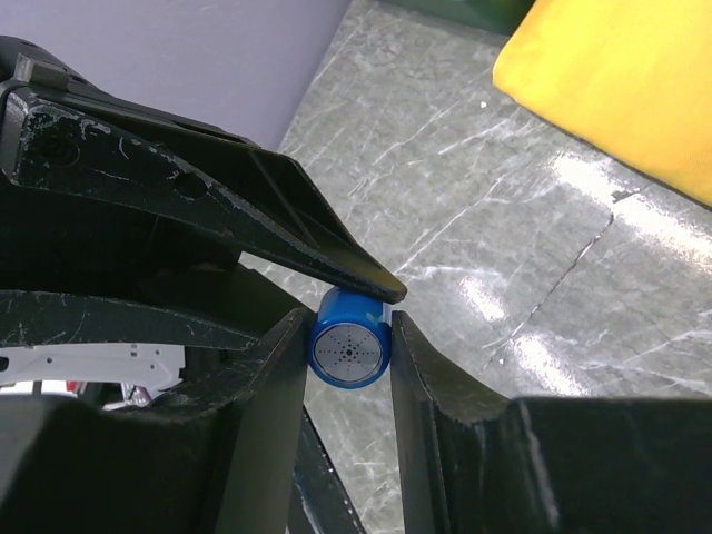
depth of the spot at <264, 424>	7 cm
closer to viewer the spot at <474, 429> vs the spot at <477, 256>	the spot at <474, 429>
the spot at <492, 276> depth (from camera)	41 cm
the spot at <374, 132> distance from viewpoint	56 cm
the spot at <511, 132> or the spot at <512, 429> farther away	the spot at <511, 132>
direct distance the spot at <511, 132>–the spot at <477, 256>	12 cm
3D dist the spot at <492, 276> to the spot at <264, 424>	36 cm
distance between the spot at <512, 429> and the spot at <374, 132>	56 cm
